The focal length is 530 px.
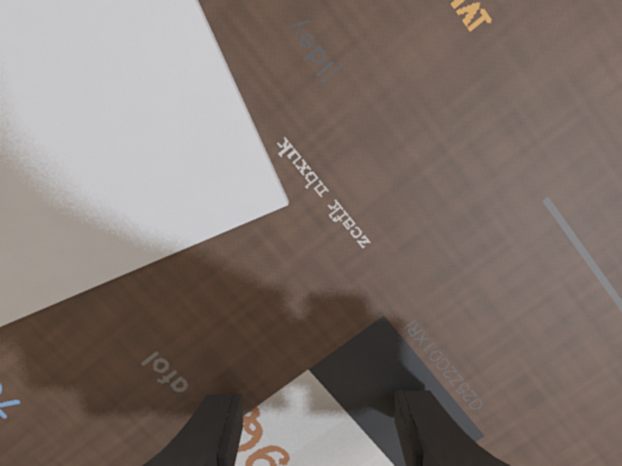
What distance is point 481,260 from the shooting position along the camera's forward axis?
0.124 m

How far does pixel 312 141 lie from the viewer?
0.386 feet

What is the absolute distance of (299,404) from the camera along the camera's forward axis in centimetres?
13.5

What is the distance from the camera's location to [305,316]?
0.421 ft

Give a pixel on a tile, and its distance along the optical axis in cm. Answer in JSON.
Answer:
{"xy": [116, 144], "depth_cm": 11.5}

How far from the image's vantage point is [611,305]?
0.126 metres

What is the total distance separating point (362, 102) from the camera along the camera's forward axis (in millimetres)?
115

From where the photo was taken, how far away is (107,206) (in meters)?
0.118
